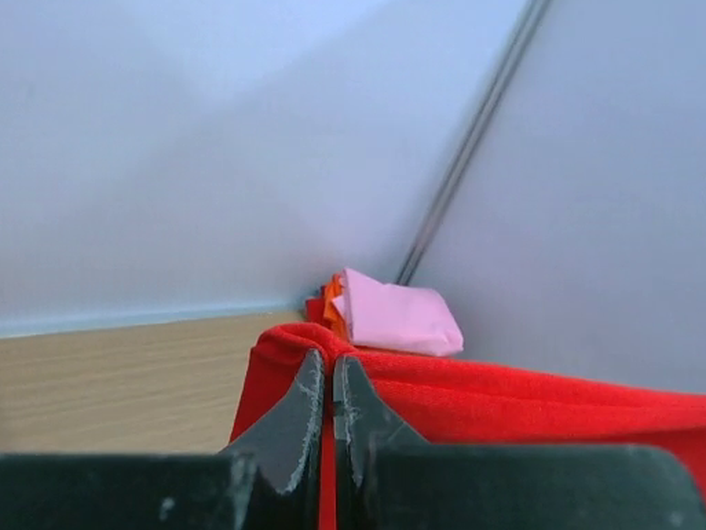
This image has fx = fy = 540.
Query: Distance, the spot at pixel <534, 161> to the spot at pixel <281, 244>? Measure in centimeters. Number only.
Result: 50.8
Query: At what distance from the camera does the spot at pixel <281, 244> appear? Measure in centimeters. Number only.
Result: 105.8
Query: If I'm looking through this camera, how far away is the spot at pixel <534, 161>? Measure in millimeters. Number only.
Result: 1035
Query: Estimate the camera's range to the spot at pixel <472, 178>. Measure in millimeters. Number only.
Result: 1154
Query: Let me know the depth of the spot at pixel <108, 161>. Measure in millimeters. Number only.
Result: 782
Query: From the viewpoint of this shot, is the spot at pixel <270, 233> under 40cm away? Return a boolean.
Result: false
